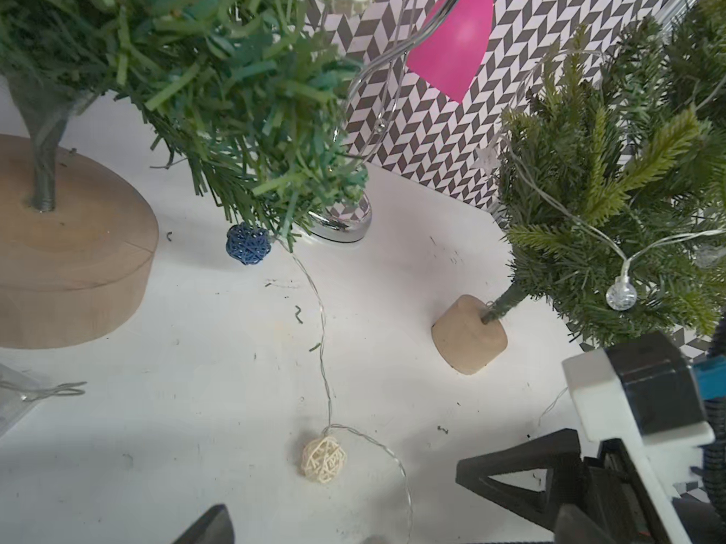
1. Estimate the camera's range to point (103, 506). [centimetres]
18.0 centimetres
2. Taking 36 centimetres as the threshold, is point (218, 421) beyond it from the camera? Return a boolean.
false
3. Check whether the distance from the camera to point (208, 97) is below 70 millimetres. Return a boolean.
false
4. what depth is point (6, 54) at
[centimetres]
12.7 centimetres
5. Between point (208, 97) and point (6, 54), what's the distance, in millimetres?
69 millimetres
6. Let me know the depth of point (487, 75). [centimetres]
63.7 centimetres
